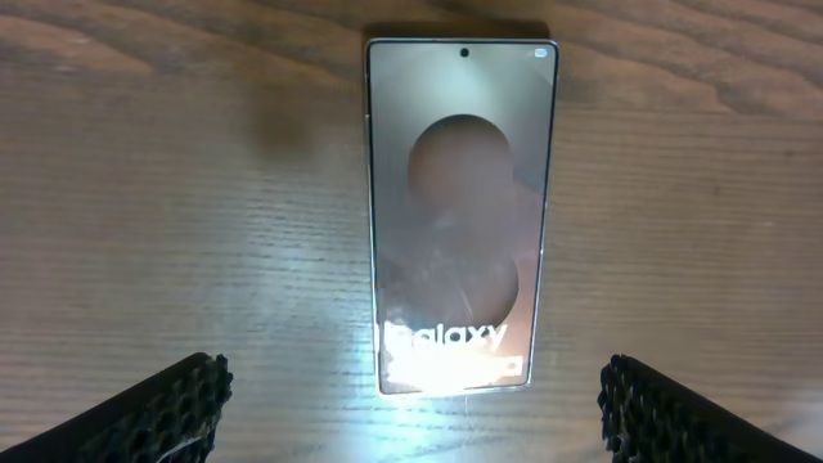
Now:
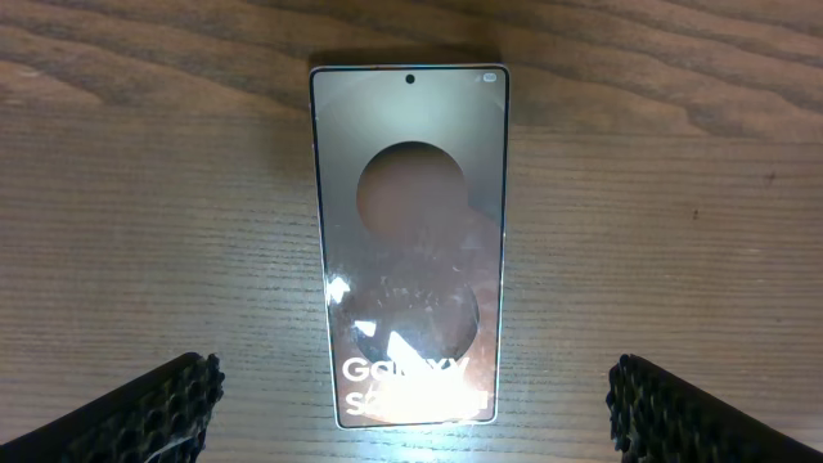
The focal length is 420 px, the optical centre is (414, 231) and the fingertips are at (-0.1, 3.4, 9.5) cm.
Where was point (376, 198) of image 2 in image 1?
[427, 170]
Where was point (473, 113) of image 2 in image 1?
[523, 88]
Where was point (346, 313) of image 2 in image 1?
[392, 283]
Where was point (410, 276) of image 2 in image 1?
[456, 246]
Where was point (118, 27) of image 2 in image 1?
out of view
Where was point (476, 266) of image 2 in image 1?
[518, 237]
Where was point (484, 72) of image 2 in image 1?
[535, 48]
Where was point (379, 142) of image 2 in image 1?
[432, 114]
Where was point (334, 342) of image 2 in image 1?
[379, 311]
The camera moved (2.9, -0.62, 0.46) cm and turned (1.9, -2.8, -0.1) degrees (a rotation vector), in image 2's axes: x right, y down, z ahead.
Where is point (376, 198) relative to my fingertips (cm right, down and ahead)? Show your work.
Same point in image 1: (427, 170)
Lens distortion: small
Without the rotation = (427, 170) rotated by (-1.9, 2.8, 0.1) degrees = (448, 184)
Parallax in x = 448 - 376 = 72 px
Pixels from centre = 448 - 414 = 34 px
Depth = (focal length * move right - pixels from centre * move ahead) / parallax = (420 * 2.9 - 34 * 0.46) / 72 = (1218 - 15.64) / 72 = 1202.36 / 72 = 16.7 cm
Right of the camera = (x - centre x) * depth / focal length = (376 - 414) * 16.7 / 420 = -1.5 cm
Down from the camera = (y - centre y) * depth / focal length = (198 - 231) * 16.7 / 420 = -1.3 cm
From the fingertips = (right, down, depth) - fingertips = (-1.5, -1.3, 16.7) - (-0.1, 3.4, 9.5) = (-1.4, -4.7, 7.2) cm
Between the fingers? no
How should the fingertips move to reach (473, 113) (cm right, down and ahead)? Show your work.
Same point in image 1: (523, 88)
Lens distortion: small
Without the rotation = (523, 88) rotated by (-1.9, 2.8, 0.1) degrees = (544, 102)
Parallax in x = 544 - 473 = 71 px
Pixels from centre = 544 - 414 = 130 px
Depth = (focal length * move right - pixels from centre * move ahead) / parallax = (420 * 2.9 - 130 * 0.46) / 71 = (1218 - 59.8) / 71 = 1158.2 / 71 = 16.3 cm
Right of the camera = (x - centre x) * depth / focal length = (473 - 414) * 16.3 / 420 = 2.3 cm
Down from the camera = (y - centre y) * depth / focal length = (113 - 231) * 16.3 / 420 = -4.6 cm
From the fingertips = (right, down, depth) - fingertips = (2.3, -4.6, 16.3) - (-0.1, 3.4, 9.5) = (2.4, -8.0, 6.8) cm
Between the fingers? no
